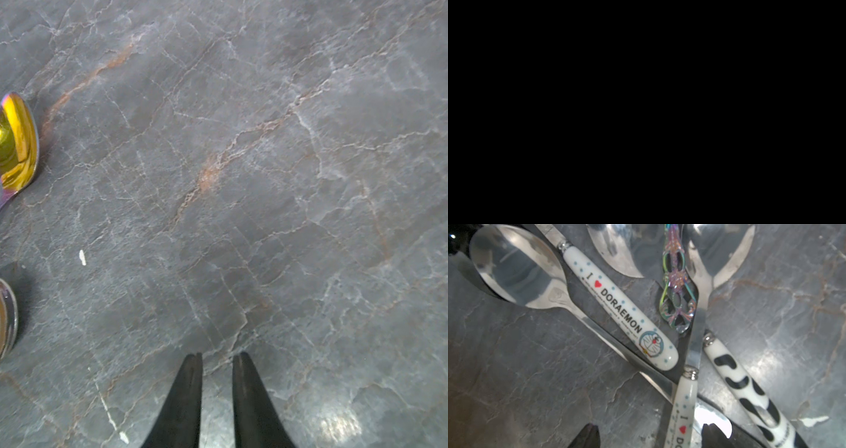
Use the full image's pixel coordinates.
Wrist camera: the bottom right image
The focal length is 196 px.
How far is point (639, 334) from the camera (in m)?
0.105
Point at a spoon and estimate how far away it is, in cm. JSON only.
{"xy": [677, 435], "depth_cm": 10.5}
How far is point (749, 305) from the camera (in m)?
0.113
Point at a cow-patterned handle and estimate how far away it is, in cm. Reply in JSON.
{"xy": [756, 403], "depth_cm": 10.5}
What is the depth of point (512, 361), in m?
0.120
